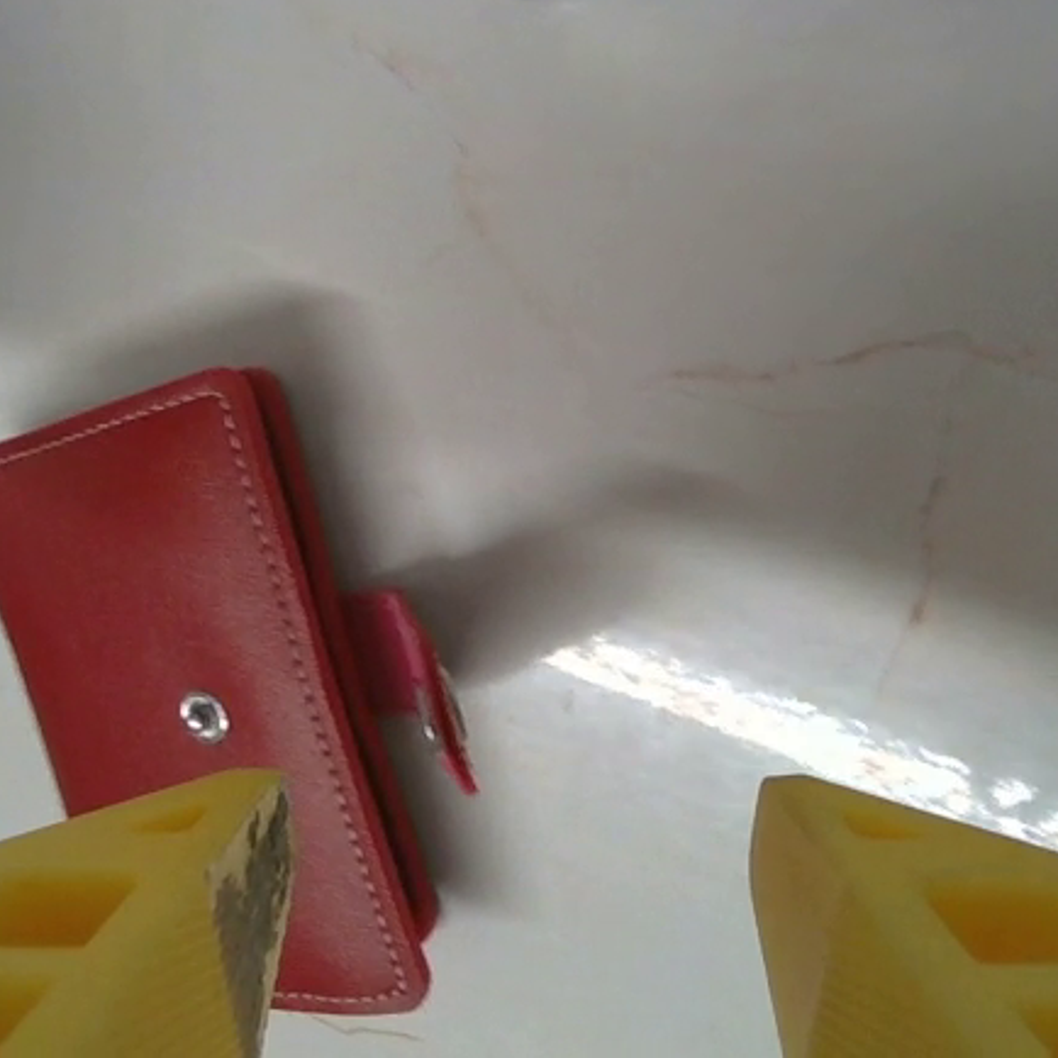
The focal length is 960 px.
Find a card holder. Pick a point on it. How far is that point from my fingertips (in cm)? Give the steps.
Where the fingertips would meet: at (523, 815), depth: about 9.4 cm
Card holder: at (162, 644), depth: about 15.6 cm
Ahead = object depth - fingertip depth = 15.6 - 9.4 = 6.2 cm
Right of the fingertips: about -5.8 cm
Down from the fingertips: about -0.5 cm
Straight-line distance = sqrt(ahead^2 + right^2 + down^2) = sqrt(6.2^2 + (-5.8)^2 + (-0.5)^2) = 8.5 cm
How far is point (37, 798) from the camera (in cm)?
21.4
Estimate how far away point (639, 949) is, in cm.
15.2
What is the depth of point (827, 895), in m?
0.07
